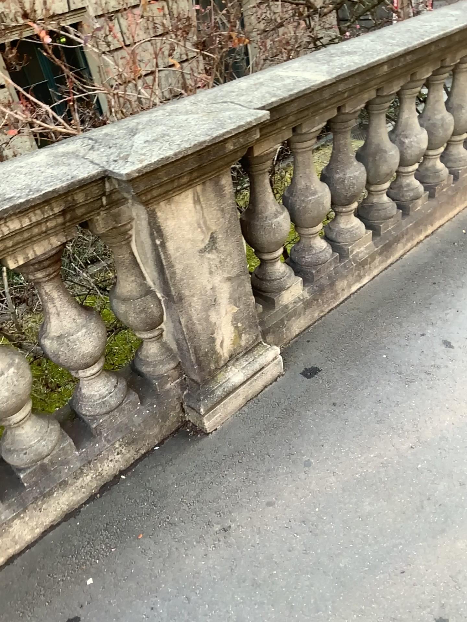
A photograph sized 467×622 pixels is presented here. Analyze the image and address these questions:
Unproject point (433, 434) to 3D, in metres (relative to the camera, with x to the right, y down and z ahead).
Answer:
(0.69, 0.45, 1.76)

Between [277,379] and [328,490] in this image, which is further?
[277,379]

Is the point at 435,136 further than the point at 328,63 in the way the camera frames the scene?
Yes

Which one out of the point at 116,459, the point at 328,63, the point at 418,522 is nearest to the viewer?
the point at 418,522

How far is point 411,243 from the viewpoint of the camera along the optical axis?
2717 mm

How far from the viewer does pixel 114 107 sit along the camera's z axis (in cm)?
185

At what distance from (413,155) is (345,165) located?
57 centimetres

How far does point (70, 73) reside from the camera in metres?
1.90

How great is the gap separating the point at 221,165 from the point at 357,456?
106cm

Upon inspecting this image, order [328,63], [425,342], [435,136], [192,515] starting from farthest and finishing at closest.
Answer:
1. [435,136]
2. [425,342]
3. [328,63]
4. [192,515]

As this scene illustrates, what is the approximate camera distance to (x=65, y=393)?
1777 millimetres

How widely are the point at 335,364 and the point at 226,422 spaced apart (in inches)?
20.7

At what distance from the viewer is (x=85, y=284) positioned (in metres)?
2.16

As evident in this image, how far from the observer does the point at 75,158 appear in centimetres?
136

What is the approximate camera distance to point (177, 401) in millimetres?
1878

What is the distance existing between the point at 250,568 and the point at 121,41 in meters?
1.91

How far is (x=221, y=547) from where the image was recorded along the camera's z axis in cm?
153

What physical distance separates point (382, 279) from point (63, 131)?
1.66m

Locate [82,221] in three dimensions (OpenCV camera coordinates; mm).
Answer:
(-404, -225, 1386)

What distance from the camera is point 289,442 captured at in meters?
1.82

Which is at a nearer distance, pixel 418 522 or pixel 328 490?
pixel 418 522

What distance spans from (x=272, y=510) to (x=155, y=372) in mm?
620

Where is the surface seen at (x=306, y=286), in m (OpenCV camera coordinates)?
(0.33, -0.08, 2.27)
